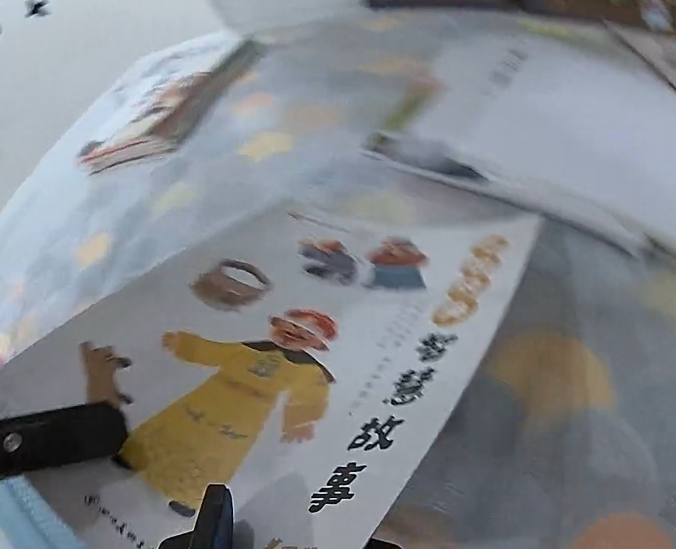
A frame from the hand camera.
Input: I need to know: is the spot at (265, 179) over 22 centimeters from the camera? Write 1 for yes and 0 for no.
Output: 1
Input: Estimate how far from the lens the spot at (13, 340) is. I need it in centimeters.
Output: 35.2 centimeters
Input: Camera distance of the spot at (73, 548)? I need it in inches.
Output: 7.8 inches
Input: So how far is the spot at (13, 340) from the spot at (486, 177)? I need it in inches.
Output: 16.8 inches
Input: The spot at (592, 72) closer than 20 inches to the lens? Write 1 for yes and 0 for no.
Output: 1
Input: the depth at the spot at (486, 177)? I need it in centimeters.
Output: 24.3 centimeters
